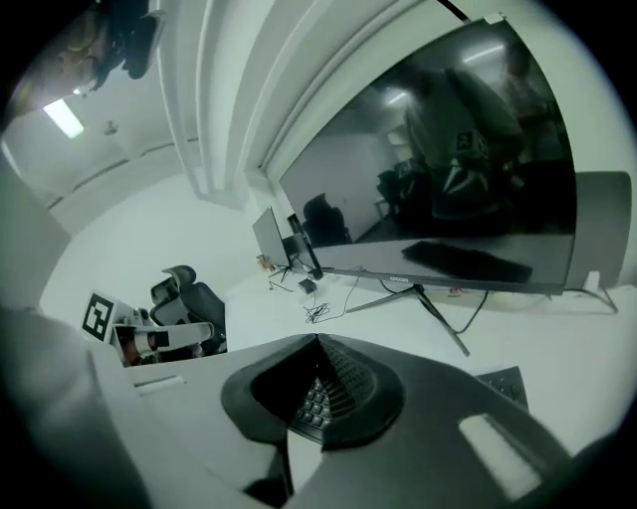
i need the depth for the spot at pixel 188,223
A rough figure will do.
Approximately 1.61m

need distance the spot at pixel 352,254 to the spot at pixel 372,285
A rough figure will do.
Approximately 0.20m

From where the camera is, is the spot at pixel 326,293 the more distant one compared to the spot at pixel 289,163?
No

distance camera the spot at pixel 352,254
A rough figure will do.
Approximately 0.38m

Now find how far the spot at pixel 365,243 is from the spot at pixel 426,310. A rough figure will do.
Approximately 0.23m

